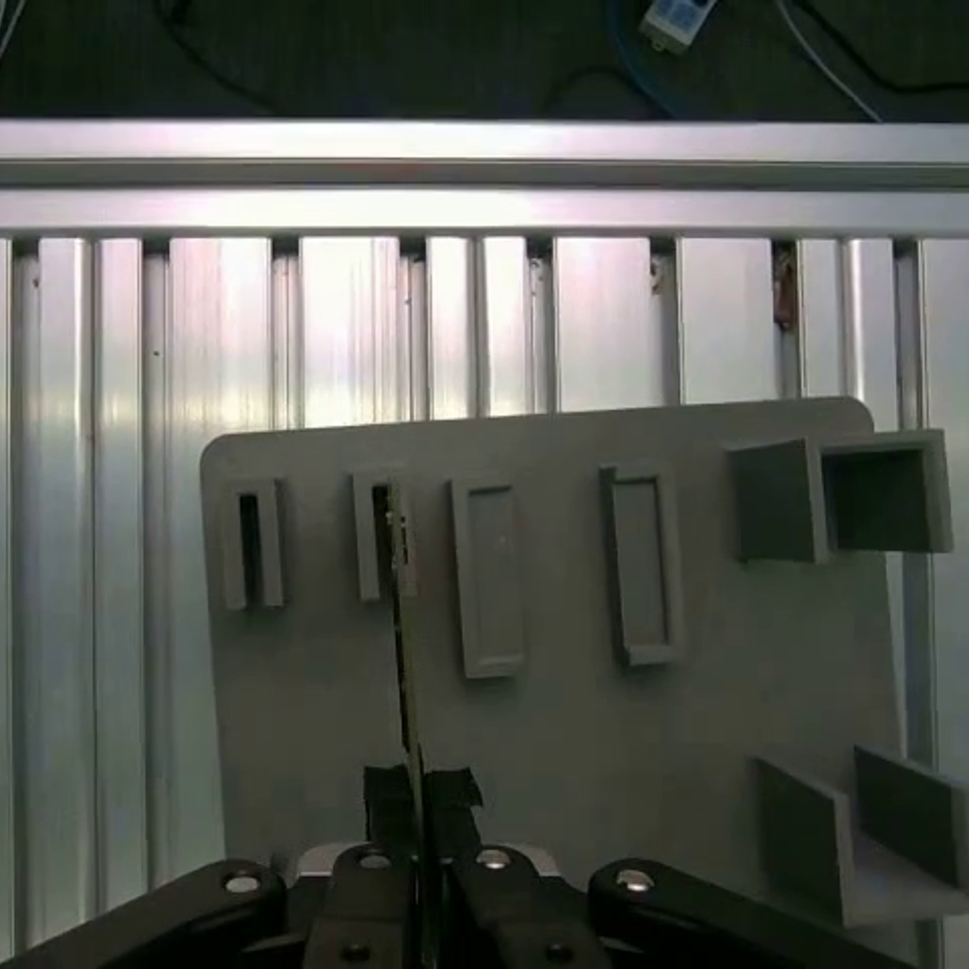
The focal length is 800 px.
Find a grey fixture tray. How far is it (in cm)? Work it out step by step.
Location: (618, 667)
Edge pixels: (217, 699), (890, 657)
Size in pixels = √((890 − 217)² + (699 − 657)²) = 674 px
Real size ≈ 20.5 cm
Distance from the camera = focal length × real size ÷ size in pixels = 800 × 20.5 ÷ 674 = 24.3 cm
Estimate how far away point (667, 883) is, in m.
0.105
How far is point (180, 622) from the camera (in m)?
0.243
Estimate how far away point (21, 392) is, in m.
0.245
